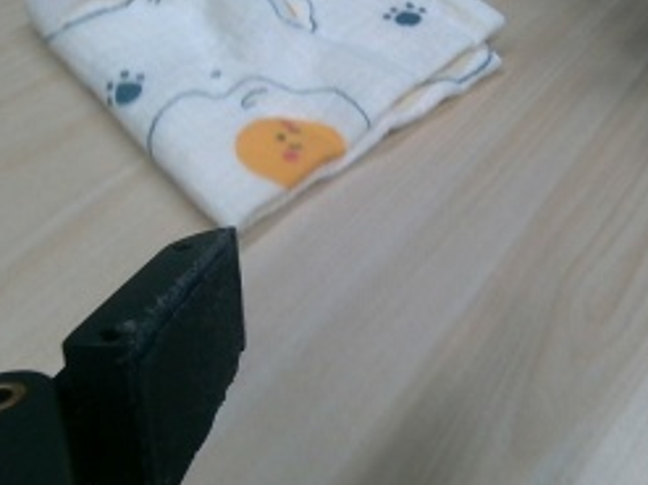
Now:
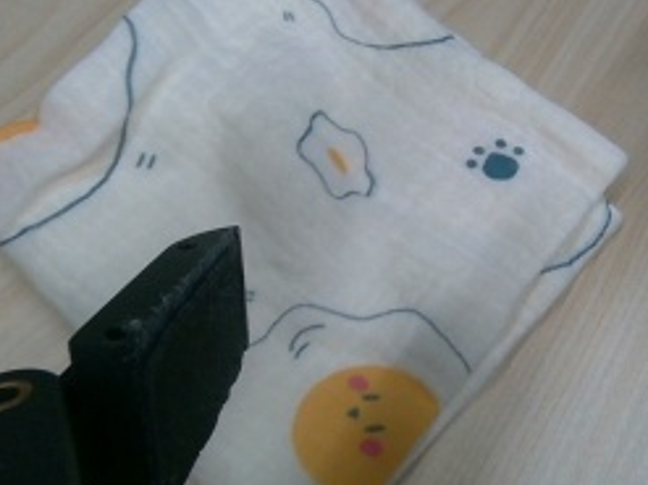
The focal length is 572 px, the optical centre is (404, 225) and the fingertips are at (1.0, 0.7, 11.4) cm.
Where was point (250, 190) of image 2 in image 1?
[224, 12]
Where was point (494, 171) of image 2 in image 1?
[403, 21]
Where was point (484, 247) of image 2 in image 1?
[391, 60]
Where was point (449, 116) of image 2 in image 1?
out of view
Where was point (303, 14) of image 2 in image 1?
out of view
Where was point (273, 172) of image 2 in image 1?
out of view
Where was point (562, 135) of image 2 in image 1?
[455, 1]
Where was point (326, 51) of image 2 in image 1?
out of view
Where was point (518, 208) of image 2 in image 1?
[418, 41]
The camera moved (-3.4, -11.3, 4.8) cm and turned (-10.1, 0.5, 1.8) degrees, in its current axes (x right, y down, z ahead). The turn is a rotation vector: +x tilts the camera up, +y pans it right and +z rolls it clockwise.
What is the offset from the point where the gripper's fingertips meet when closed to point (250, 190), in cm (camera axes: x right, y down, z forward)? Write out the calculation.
Same point in image 1: (224, 12)
Lens distortion: small
Corrected for the turn = (224, 12) rotated by (10.1, -0.5, -1.8) degrees = (194, -106)
Parallax in y = -106 - 190 = -296 px
Pixels from centre = -106 - 225 = -331 px
Depth = (focal length · move down - pixels from centre · move ahead) / parallax = (572 · (-11.3) - (-331) · 4.8) / (-296) = (-6463.6 - (-1588.8)) / (-296) = -4874.8 / (-296) = 16.5 cm
Right of the camera = (x - centre x) · depth / focal length = (250 - 404) · 16.5 / 572 = -4.4 cm
Down from the camera = (y - centre y) · depth / focal length = (190 - 225) · 16.5 / 572 = -1.0 cm
Offset = (right, down, depth) - fingertips = (-4.4, -1.0, 16.5) - (1.0, 0.7, 11.4) = (-5.4, -1.7, 5.1) cm
Between the fingers? no
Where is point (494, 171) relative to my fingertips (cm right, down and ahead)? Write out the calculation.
Same point in image 1: (403, 21)
Lens distortion: small
Corrected for the turn = (403, 21) rotated by (10.1, -0.5, -1.8) degrees = (389, -101)
Parallax in y = -101 - 171 = -272 px
Pixels from centre = -101 - 225 = -326 px
Depth = (focal length · move down - pixels from centre · move ahead) / parallax = (572 · (-11.3) - (-326) · 4.8) / (-272) = (-6463.6 - (-1564.8)) / (-272) = -4898.8 / (-272) = 18.0 cm
Right of the camera = (x - centre x) · depth / focal length = (494 - 404) · 18.0 / 572 = 2.8 cm
Down from the camera = (y - centre y) · depth / focal length = (171 - 225) · 18.0 / 572 = -1.7 cm
Offset = (right, down, depth) - fingertips = (2.8, -1.7, 18.0) - (1.0, 0.7, 11.4) = (1.8, -2.4, 6.6) cm
Between the fingers? no
